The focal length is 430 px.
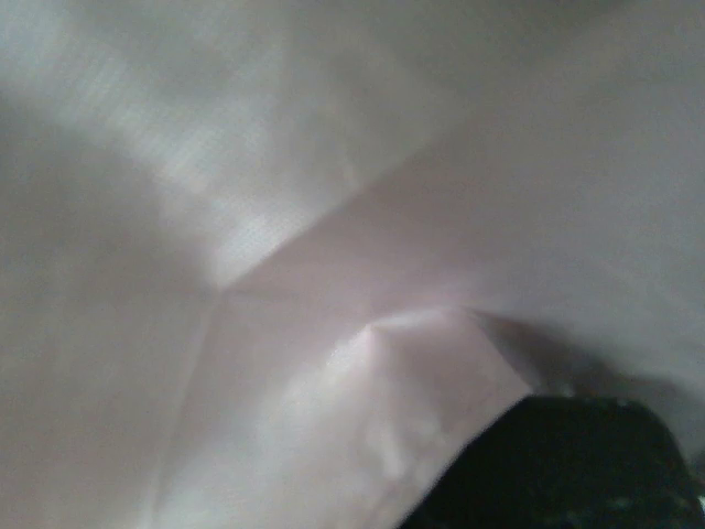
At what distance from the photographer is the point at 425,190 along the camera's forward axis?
97mm

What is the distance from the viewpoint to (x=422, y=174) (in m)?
0.097
